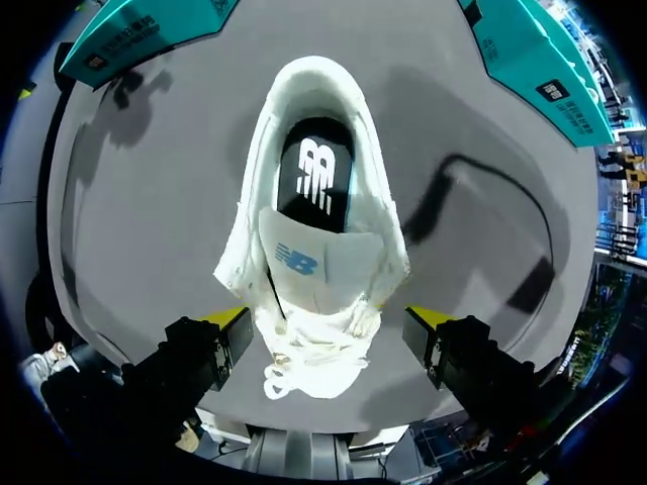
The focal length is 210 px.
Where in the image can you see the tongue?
(301,259)

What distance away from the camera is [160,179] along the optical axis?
19.6 centimetres

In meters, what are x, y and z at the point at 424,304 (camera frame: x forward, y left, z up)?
(0.221, -0.114, -0.083)

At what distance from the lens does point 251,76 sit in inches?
7.28

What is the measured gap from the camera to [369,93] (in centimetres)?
19.1

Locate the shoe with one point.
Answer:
(308, 232)

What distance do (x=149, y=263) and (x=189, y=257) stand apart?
0.076m

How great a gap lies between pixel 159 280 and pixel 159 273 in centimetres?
1.0

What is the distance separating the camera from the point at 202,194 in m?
0.200

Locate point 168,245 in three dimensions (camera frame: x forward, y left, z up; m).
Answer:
(0.205, 0.188, -0.014)

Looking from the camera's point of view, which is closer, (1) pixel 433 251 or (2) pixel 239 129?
(2) pixel 239 129

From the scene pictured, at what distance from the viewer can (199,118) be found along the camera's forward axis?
189 millimetres

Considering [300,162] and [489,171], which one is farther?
[489,171]

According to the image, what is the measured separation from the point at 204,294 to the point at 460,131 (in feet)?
1.171

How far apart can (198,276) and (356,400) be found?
271 millimetres

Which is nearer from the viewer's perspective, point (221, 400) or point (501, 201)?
point (501, 201)

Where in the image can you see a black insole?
[320,176]

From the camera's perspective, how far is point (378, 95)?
0.192m

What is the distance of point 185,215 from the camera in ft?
0.664

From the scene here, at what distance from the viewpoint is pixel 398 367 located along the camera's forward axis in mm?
232
